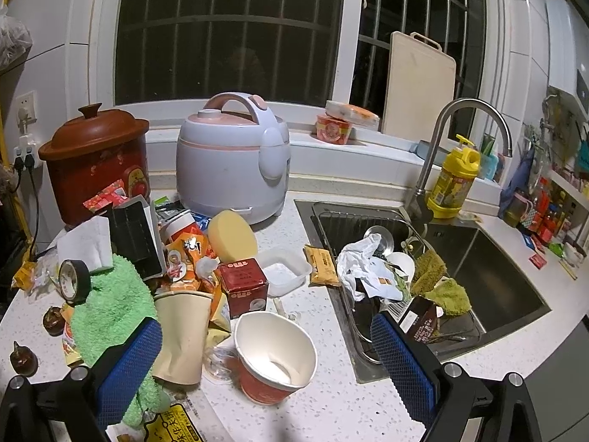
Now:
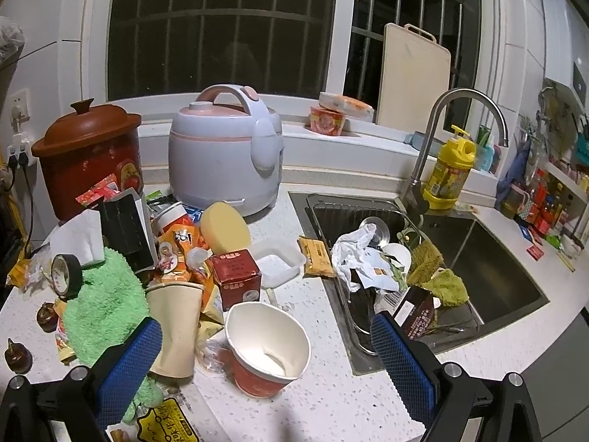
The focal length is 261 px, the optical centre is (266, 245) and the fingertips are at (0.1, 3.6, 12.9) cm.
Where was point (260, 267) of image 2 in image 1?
[266, 275]
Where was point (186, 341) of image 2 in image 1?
[195, 349]
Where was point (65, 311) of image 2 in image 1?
[73, 317]
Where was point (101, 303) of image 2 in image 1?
[110, 310]
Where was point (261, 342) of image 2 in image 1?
[268, 350]
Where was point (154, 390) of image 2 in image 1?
[161, 396]
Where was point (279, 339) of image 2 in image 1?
[285, 347]
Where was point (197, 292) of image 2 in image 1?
[206, 301]
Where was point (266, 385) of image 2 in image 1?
[273, 392]
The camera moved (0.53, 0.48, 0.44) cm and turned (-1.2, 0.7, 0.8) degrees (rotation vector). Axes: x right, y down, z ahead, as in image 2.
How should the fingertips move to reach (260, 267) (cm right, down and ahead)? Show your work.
Same point in image 1: (266, 275)
Lens distortion: small
Without the rotation = (266, 275) rotated by (1.2, -0.7, -0.8) degrees = (263, 269)
Disparity in x = 263 - 260 = 3 px, too small to triangulate
Depth by eye ~ 38.0 cm
Right of the camera = (x - centre x) * depth / focal length = (260 - 266) * 38.0 / 261 = -0.9 cm
Down from the camera = (y - centre y) * depth / focal length = (267 - 245) * 38.0 / 261 = 3.2 cm
From the fingertips = (right, down, depth) - fingertips = (-0.9, 3.2, 38.0) - (0.1, 3.6, 12.9) = (-1.0, -0.4, 25.1) cm
Between the fingers? no
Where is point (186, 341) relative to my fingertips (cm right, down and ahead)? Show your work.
Same point in image 1: (195, 349)
Lens distortion: small
Without the rotation = (195, 349) rotated by (1.2, -0.7, -0.8) degrees = (194, 344)
Disparity in x = 194 - 186 = 8 px, too small to triangulate
Depth by eye ~ 20.5 cm
Right of the camera ~ -6.8 cm
Down from the camera ~ 8.2 cm
From the fingertips = (right, down, depth) - fingertips = (-6.8, 8.2, 20.5) - (0.1, 3.6, 12.9) = (-6.9, 4.6, 7.6) cm
Between the fingers? no
